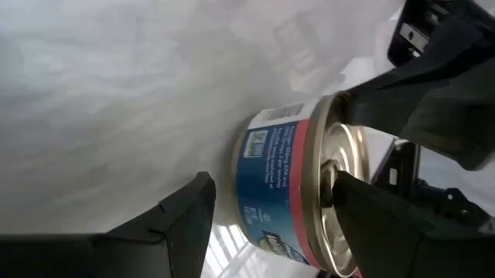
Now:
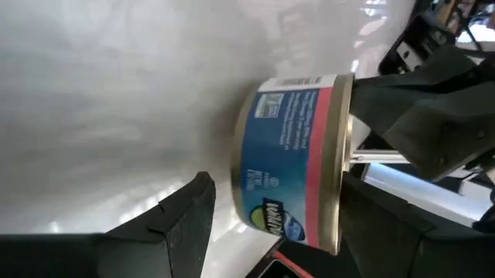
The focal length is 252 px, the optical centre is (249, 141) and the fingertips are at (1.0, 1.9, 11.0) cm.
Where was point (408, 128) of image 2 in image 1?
[427, 123]
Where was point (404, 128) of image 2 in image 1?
[422, 124]
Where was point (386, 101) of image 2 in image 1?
[388, 103]
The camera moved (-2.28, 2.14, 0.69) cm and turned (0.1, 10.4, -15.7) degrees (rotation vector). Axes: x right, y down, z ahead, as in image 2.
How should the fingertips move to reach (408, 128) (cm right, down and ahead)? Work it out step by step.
In image 1: (427, 123)
Lens distortion: small
Corrected for the turn = (427, 123) rotated by (-0.1, -10.4, 15.7) degrees = (364, 163)
Parallax in x = 364 - 408 = -44 px
Pixels from centre = 364 - 249 = 115 px
Depth = (focal length · move right - pixels from centre · move ahead) / parallax = (252 · (-2.28) - 115 · 0.69) / (-44) = (-574.56 - 79.35) / (-44) = -653.91 / (-44) = 14.9 cm
Right of the camera = (x - centre x) · depth / focal length = (408 - 249) · 14.9 / 252 = 9.4 cm
Down from the camera = (y - centre y) · depth / focal length = (128 - 141) · 14.9 / 252 = -0.8 cm
From the fingertips = (right, down, depth) - fingertips = (9.4, -0.8, 14.9) - (1.0, 1.9, 11.0) = (8.4, -2.7, 3.9) cm
Between the fingers? no
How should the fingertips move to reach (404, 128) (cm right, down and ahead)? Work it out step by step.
In image 1: (422, 124)
Lens distortion: small
Corrected for the turn = (422, 124) rotated by (-0.1, -10.4, 15.7) degrees = (360, 163)
Parallax in x = 360 - 404 = -44 px
Pixels from centre = 360 - 249 = 111 px
Depth = (focal length · move right - pixels from centre · move ahead) / parallax = (252 · (-2.28) - 111 · 0.69) / (-44) = (-574.56 - 76.59) / (-44) = -651.15 / (-44) = 14.8 cm
Right of the camera = (x - centre x) · depth / focal length = (404 - 249) · 14.8 / 252 = 9.1 cm
Down from the camera = (y - centre y) · depth / focal length = (128 - 141) · 14.8 / 252 = -0.8 cm
From the fingertips = (right, down, depth) - fingertips = (9.1, -0.8, 14.8) - (1.0, 1.9, 11.0) = (8.1, -2.7, 3.8) cm
Between the fingers? no
